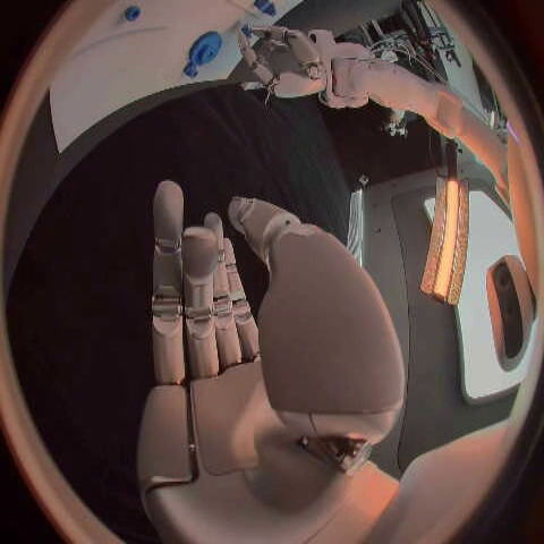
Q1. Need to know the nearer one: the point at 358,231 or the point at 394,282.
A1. the point at 394,282

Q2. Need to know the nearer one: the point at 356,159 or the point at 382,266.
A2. the point at 382,266

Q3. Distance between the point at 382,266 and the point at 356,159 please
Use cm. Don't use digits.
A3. one hundred fifty-nine centimetres

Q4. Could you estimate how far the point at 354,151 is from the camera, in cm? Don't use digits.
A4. two hundred centimetres

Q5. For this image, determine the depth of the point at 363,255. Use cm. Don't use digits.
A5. one hundred eighty-one centimetres

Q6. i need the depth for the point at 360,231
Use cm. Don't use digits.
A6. two hundred one centimetres

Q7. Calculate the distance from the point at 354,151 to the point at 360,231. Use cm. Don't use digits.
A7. one hundred thirteen centimetres

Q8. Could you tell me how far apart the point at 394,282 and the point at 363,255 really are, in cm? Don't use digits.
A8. fifty-five centimetres

